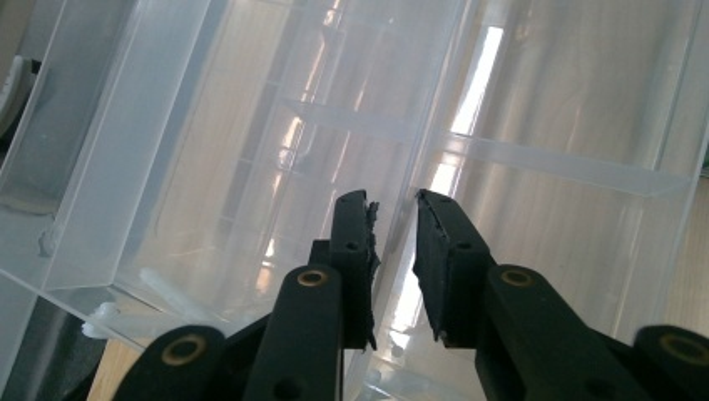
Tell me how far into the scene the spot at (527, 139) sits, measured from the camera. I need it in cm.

26.6

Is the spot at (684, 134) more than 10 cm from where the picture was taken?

yes

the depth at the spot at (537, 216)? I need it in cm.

25.5

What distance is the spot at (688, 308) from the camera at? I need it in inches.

8.7

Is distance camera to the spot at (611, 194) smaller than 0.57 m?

yes

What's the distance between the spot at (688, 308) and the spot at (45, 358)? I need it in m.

1.618

